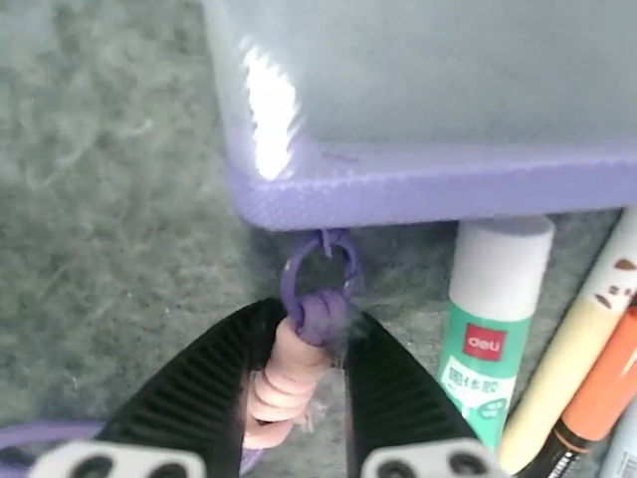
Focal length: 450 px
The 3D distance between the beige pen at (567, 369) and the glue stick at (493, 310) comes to 3.6 centimetres.
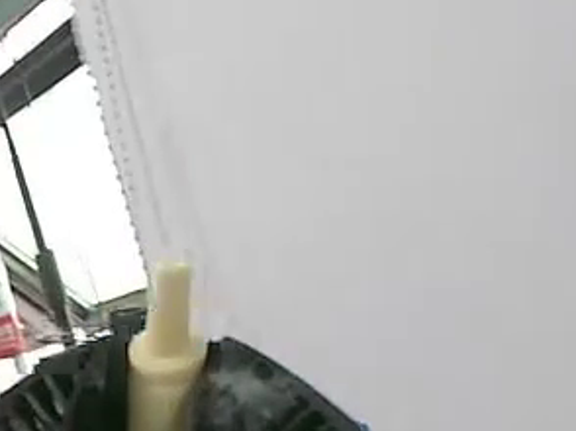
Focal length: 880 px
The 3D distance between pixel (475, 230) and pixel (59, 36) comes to 71.8 centimetres.
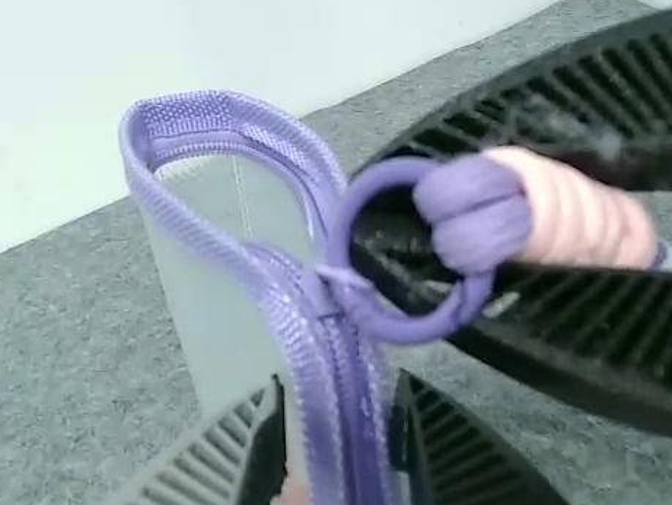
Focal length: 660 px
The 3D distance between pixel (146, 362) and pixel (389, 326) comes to 33.9 centimetres.
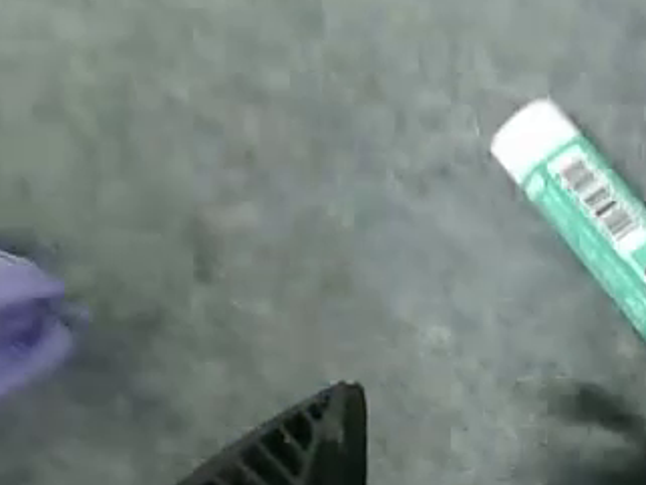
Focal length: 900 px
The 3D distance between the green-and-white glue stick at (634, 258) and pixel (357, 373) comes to 6.8 centimetres.
